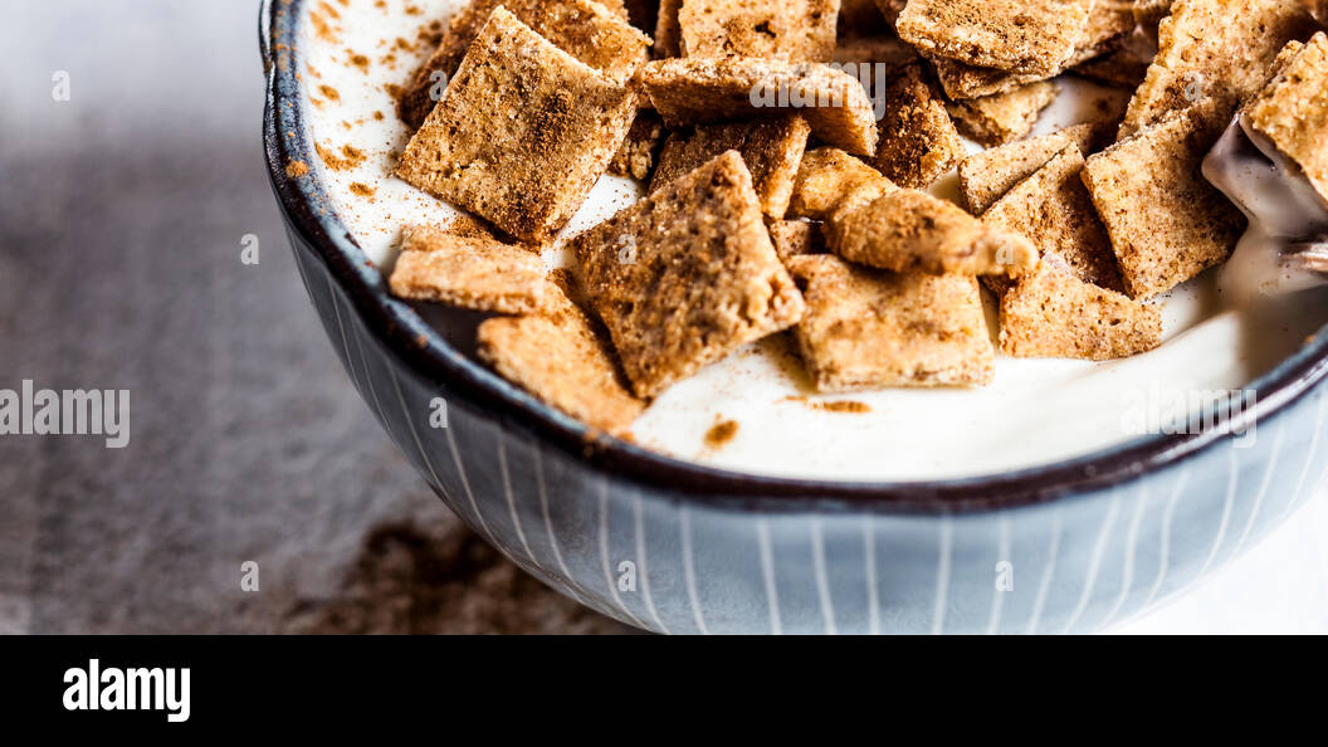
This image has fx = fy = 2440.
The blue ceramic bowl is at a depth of 240 mm.
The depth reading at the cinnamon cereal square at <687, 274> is 257 mm.
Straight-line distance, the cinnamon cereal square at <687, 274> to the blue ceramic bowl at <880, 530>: 36 mm.
